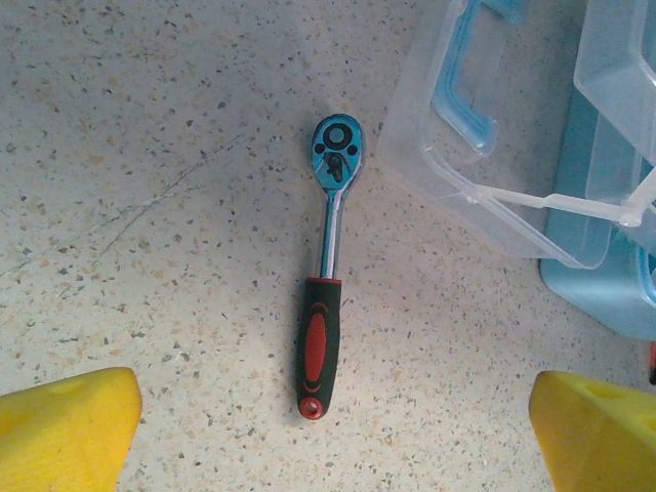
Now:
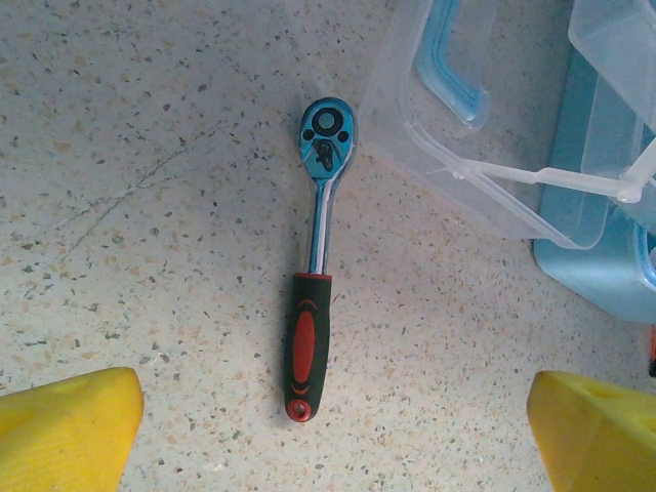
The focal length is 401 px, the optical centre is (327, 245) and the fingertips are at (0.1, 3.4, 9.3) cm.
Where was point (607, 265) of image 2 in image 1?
[610, 283]
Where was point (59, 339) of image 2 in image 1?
[90, 337]
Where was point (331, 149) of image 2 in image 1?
[341, 161]
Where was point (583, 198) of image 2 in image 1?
[588, 222]
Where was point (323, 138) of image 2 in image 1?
[333, 152]
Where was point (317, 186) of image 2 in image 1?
[328, 196]
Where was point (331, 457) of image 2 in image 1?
[340, 456]
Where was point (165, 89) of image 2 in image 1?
[188, 106]
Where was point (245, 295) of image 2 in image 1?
[260, 298]
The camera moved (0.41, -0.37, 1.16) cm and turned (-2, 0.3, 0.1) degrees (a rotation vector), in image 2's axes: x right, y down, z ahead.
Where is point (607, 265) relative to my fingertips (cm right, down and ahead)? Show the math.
Match in image 1: (610, 283)
Lens distortion: small
With the camera's turn undone = (610, 283) rotated by (2, -0.3, -0.1) degrees = (606, 268)
Shift in y = 268 − 265 = 3 px, too small to triangulate
Depth ≈ 24.3 cm
Right of the camera ≈ 17.2 cm
Down from the camera ≈ 1.3 cm
Offset = (right, down, depth) − fingertips = (17.2, 1.3, 24.3) − (0.1, 3.4, 9.3) = (17.1, -2.1, 15.0) cm
Would closing now pinch that exact spot? no
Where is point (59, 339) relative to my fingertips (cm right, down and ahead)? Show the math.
Match in image 1: (90, 337)
Lens distortion: small
With the camera's turn undone = (90, 337) rotated by (2, -0.3, -0.1) degrees = (89, 323)
Shift in x = 89 − 59 = 30 px
Pixels from centre = 89 − 327 = -238 px
Depth = (focal length × move right − pixels from centre × move ahead) / shift = (401 × 0.41 − (-238) × 1.16) / 30 = (164.41 − (-276.08)) / 30 = 440.49 / 30 = 14.7 cm
Right of the camera ≈ -10.0 cm
Down from the camera ≈ 3.5 cm
Offset = (right, down, depth) − fingertips = (-10.0, 3.5, 14.7) − (0.1, 3.4, 9.3) = (-10.1, 0.1, 5.4) cm
Would closing now pinch that exact spot? no
